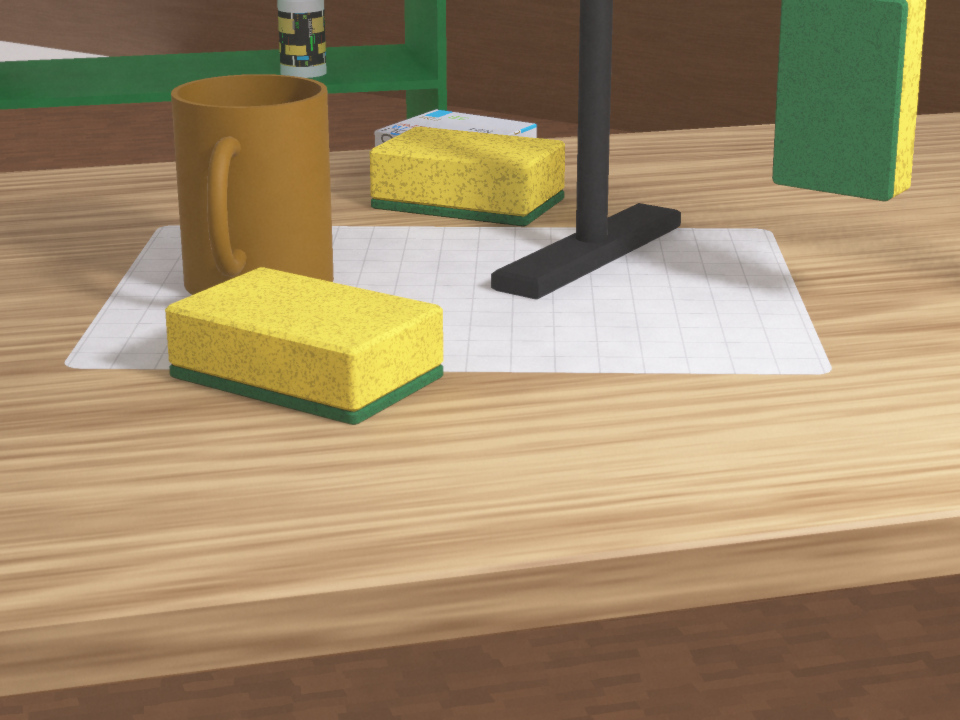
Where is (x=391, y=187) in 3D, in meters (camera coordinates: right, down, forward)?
(-0.055, -0.107, 1.075)

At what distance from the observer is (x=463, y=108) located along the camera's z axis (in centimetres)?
482.7

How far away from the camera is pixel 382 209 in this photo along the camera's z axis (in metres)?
1.083

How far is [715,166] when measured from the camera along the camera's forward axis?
3.869ft

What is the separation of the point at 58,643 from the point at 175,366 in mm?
228

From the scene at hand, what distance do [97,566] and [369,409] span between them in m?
0.166

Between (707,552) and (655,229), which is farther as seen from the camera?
(655,229)

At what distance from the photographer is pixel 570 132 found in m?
4.563

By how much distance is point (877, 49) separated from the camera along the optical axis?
32.62 inches

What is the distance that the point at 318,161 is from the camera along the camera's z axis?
91.1 cm

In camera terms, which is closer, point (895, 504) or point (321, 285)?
point (895, 504)

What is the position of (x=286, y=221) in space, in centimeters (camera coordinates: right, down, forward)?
(-10.1, -7.2, 90.5)

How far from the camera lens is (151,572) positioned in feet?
2.098

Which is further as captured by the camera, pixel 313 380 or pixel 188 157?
pixel 188 157

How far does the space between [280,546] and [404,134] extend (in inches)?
19.62

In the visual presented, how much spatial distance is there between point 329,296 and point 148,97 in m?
1.542

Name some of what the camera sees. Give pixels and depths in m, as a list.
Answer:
- sponge [468, 175]: 1.051 m

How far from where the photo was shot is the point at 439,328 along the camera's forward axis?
0.807m
